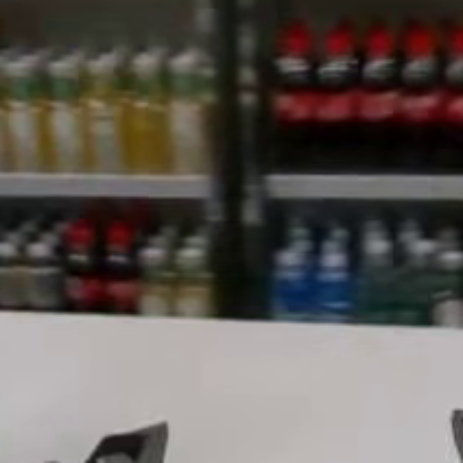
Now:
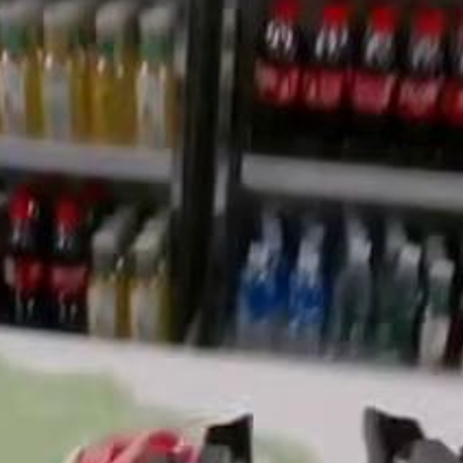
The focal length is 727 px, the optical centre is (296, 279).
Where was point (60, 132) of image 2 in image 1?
[109, 165]
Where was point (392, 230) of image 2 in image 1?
[407, 226]
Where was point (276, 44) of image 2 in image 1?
[288, 72]
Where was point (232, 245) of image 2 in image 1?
[264, 251]
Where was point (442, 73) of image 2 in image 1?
[438, 83]
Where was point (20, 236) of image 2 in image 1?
[80, 257]
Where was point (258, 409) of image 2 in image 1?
[280, 348]
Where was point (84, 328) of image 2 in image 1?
hidden
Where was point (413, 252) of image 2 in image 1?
[428, 244]
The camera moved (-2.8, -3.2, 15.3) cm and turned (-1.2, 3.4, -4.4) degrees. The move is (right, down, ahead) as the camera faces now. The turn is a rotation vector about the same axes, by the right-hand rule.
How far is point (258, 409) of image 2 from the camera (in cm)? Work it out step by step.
Match in image 1: (280, 348)
Lens distortion: small
With the camera's turn undone = (280, 348) rotated by (1.2, -3.4, 4.4) degrees = (232, 330)
Disparity in y = 330 - 409 = -79 px
Pixels from centre = 330 - 279 = 51 px
Depth = (focal length * move down - pixels from centre * move ahead) / disparity = (727 * (-3.2) - 51 * 15.3) / (-79) = (-2326.4 - 780.3) / (-79) = -3106.7 / (-79) = 39.3 cm
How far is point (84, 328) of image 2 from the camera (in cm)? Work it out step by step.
Match in image 1: hidden, so can't triangulate
Estimated depth ≈ 123.3 cm
